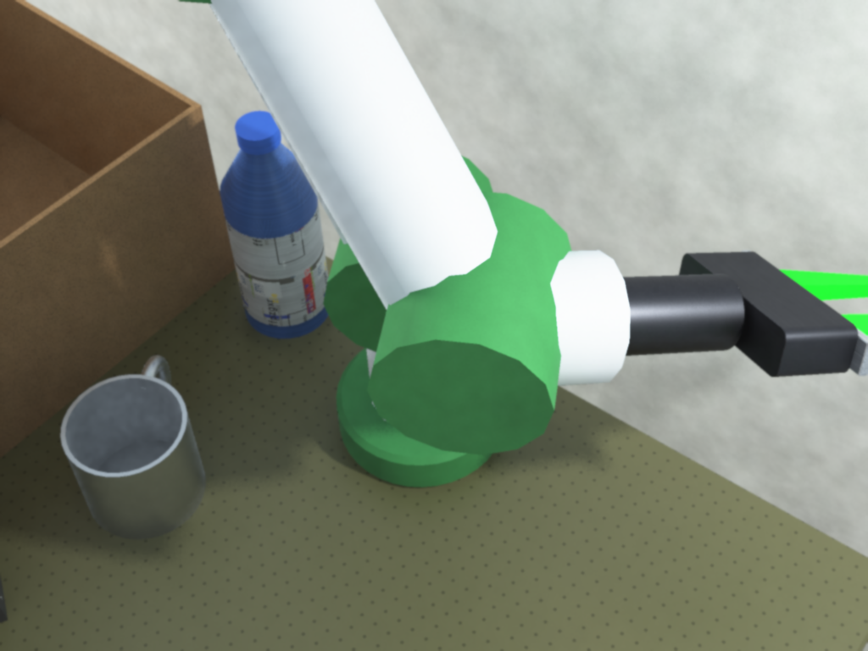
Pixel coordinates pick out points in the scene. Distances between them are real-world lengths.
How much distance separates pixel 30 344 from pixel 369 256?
36.8cm

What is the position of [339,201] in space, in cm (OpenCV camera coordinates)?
(-4.6, -6.0, 63.6)

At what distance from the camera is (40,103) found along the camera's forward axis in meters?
1.10

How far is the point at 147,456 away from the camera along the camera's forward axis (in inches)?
36.89

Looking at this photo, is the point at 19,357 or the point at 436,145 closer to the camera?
the point at 436,145

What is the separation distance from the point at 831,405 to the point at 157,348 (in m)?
0.56

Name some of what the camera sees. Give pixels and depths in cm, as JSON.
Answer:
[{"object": "bottle", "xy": [274, 232], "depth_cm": 91.9}]

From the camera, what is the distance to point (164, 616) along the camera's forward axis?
86.0 cm

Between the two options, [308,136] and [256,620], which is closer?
[308,136]

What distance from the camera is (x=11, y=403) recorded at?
3.033 ft

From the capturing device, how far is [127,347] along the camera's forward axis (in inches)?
39.27

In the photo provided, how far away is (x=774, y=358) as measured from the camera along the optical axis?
68.1cm

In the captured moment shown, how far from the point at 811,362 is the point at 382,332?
0.740 ft

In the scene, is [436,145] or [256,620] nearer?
[436,145]

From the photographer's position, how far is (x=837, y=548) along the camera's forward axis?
879 mm

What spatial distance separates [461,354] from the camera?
2.002 feet

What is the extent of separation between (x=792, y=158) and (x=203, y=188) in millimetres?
433

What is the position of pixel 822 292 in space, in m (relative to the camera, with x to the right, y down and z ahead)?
(0.225, -0.019, 0.762)
